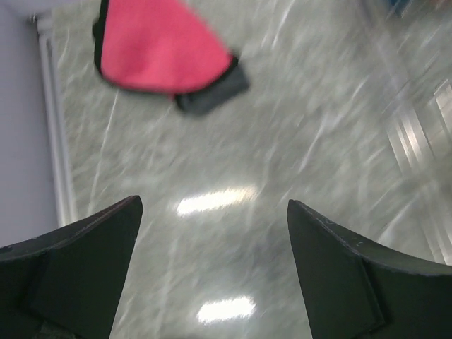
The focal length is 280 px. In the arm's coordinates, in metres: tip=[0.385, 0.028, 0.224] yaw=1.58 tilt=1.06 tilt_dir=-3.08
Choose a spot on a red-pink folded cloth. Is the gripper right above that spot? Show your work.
Red-pink folded cloth: at (159, 46)
Spot straight below the gripper: (237, 214)
Offset right in the image ≈ -0.103 m
Offset up in the image ≈ 0.220 m
Image right, in the arm's axes = (cos(yaw), sin(yaw)) = (cos(1.58), sin(1.58)) = (-0.009, 1.000)
Image up, in the arm's axes = (-sin(yaw), cos(yaw)) = (-1.000, -0.009)
Move = offset right × image right + offset up × image up = -0.103 × (-0.009, 1.000) + 0.220 × (-1.000, -0.009) = (-0.219, -0.105) m
New position = tip + move = (0.385, 0.028) + (-0.219, -0.105) = (0.166, -0.077) m
Length of the move = √((-0.219)² + (-0.105)²) = 0.243 m
Lined up (within 0.02 m)? 0.243 ≥ 0.02, so no
